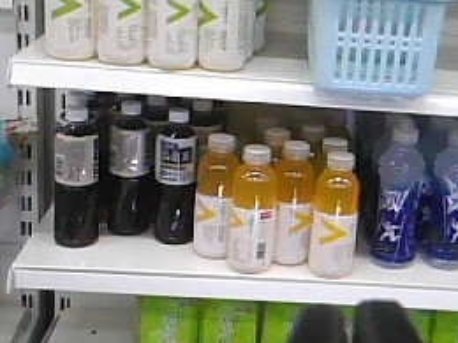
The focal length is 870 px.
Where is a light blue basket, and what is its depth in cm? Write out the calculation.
Location: (376, 6)
Endpoints: (309, 9), (443, 20)
Apparent span = sqrt((443 - 309)**2 + (20 - 9)**2) = 134 px
Physical span ~ 16.0 cm
Distance = focal length * physical span / apparent span = 870 * 16.0 / 134 = 103.9 cm
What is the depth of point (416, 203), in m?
1.206
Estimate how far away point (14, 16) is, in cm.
142.3
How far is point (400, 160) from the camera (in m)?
1.186
